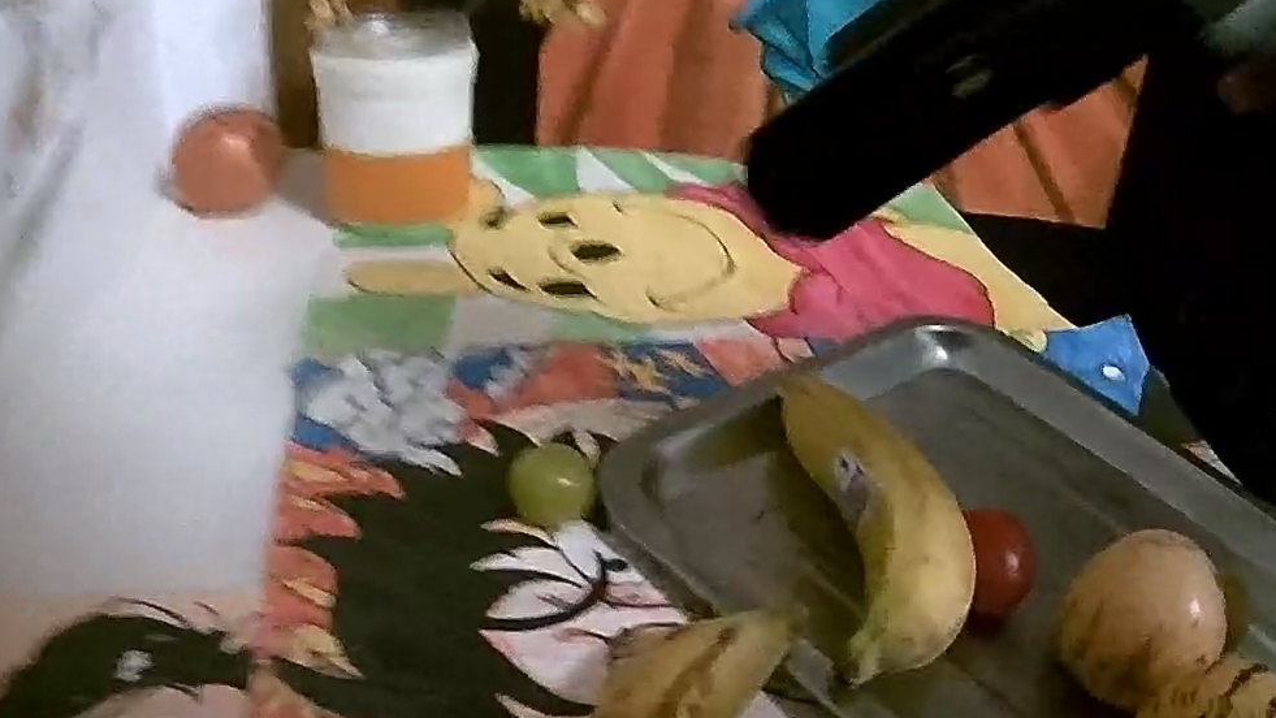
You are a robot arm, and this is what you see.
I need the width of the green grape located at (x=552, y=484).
approx. 2.7 cm
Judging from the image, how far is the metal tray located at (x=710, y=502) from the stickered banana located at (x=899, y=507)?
approx. 7.3 cm
